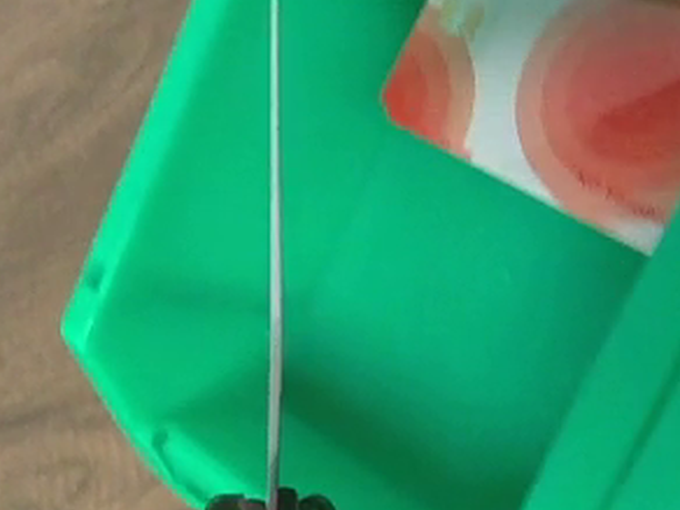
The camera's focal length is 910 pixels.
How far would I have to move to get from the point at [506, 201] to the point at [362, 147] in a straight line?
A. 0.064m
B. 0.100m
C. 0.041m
C

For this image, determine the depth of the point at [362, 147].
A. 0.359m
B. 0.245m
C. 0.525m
B

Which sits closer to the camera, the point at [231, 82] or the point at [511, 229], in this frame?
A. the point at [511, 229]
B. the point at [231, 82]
B

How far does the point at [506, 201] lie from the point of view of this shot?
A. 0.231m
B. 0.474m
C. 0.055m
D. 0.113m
A

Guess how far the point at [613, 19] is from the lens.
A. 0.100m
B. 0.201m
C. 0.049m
B

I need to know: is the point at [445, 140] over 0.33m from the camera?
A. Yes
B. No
B

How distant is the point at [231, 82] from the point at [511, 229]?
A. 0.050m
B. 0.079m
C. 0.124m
B

